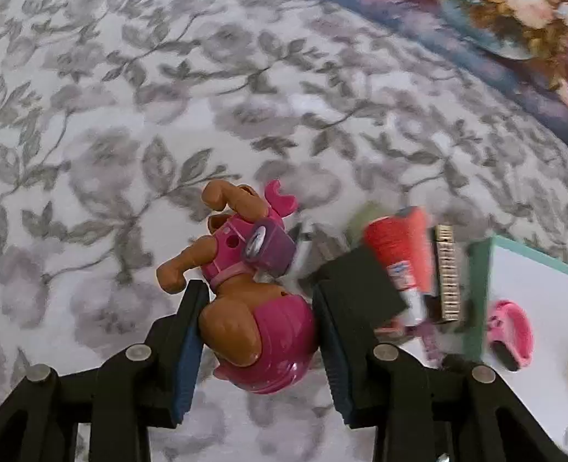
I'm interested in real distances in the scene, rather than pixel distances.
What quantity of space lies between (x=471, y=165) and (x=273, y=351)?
12.81 inches

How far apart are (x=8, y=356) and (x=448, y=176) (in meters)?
0.41

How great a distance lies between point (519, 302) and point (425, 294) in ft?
0.47

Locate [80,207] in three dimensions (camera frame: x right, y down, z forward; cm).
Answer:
(-15.2, -1.5, 21.9)

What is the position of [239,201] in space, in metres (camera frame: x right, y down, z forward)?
(-0.015, -0.010, 0.116)

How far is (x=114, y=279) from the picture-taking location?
8.22 inches

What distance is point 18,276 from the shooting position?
0.19m

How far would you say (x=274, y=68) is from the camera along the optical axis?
31.1 centimetres

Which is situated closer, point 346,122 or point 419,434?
point 419,434

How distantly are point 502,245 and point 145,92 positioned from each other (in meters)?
0.36

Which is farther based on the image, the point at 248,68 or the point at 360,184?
the point at 248,68

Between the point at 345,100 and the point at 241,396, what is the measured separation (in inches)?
10.93

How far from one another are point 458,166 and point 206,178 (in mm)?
255

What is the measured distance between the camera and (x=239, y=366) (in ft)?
0.33

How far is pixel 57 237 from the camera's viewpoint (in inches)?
8.14

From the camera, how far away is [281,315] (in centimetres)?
10.2

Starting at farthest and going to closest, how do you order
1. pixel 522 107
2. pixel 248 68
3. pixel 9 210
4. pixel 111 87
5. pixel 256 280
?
pixel 522 107
pixel 248 68
pixel 111 87
pixel 9 210
pixel 256 280

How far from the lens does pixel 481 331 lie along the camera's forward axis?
22.8 cm

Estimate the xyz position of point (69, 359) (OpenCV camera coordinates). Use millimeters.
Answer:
(-140, 90, 181)

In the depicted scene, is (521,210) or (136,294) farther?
(521,210)

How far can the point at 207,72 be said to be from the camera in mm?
292

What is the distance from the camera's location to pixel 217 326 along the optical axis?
9.7cm

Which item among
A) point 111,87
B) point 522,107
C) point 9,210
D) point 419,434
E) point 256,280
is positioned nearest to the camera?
point 419,434
